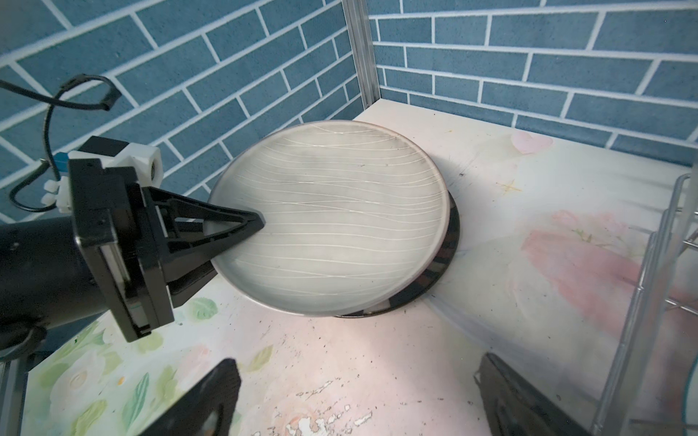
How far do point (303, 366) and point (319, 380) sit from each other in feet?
0.072

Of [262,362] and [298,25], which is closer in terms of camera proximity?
[262,362]

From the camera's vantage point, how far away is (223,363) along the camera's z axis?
0.088 metres

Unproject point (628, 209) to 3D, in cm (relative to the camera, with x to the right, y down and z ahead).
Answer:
(29.7, -2.0, 26.6)

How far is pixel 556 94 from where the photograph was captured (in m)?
0.346

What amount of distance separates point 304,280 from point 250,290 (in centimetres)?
3.7

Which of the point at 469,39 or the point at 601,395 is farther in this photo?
the point at 469,39

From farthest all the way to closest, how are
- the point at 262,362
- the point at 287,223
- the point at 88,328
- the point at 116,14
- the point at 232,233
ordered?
the point at 88,328 > the point at 116,14 > the point at 262,362 > the point at 287,223 > the point at 232,233

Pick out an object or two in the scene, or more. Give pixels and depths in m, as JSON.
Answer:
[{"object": "grey plate", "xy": [332, 219], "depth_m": 0.220}]

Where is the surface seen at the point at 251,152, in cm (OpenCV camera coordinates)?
(-10.1, -7.0, 24.0)

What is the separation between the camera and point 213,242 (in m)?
0.163

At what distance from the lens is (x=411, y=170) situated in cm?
23.3

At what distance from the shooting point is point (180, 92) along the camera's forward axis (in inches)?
13.96

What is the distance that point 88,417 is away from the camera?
0.272m

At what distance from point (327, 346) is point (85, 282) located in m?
0.195

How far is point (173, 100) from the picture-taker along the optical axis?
1.157ft

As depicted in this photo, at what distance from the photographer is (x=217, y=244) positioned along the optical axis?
0.167m

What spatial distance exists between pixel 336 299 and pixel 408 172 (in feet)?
0.433
